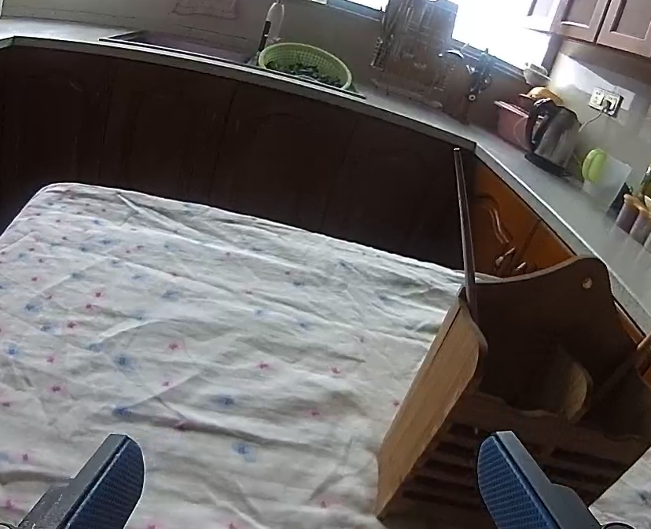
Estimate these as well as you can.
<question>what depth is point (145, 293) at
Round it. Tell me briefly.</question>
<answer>Maybe 39 centimeters.</answer>
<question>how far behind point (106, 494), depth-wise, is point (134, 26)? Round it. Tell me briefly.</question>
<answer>My estimate is 151 centimeters.</answer>
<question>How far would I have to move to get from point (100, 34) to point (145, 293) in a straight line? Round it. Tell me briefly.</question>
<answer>Around 131 centimeters, point to point.</answer>
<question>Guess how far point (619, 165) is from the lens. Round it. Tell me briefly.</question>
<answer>About 120 centimeters.</answer>
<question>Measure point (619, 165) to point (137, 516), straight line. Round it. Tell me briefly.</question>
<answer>About 144 centimeters apart.</answer>
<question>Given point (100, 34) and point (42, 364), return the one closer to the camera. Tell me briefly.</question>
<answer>The nearer one is point (42, 364).</answer>
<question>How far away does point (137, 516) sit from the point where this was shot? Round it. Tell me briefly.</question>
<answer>Depth: 22 centimeters.</answer>
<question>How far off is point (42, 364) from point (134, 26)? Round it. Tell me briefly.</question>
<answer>~172 centimeters</answer>
